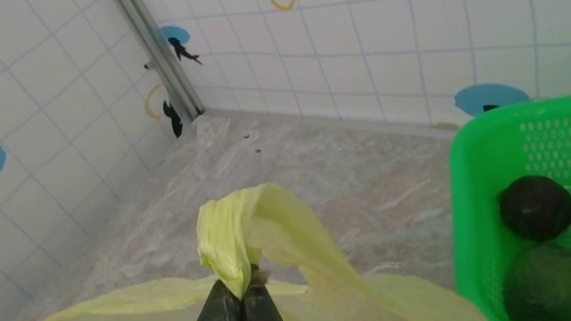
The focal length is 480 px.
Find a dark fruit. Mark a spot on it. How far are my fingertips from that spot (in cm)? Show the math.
Where the fingertips would meet: at (239, 303), depth ≈ 9.5 cm
Dark fruit: at (535, 205), depth ≈ 43.0 cm
Forward = object depth − fingertip depth = 43.0 − 9.5 = 33.5 cm
Right of the fingertips ≈ 27.8 cm
Down from the fingertips ≈ 3.4 cm
Total distance = √(forward² + right² + down²) = √(33.5² + 27.8² + 3.4²) = 43.7 cm
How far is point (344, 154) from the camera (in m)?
0.680
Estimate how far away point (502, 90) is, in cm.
57.2
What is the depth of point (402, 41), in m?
0.609
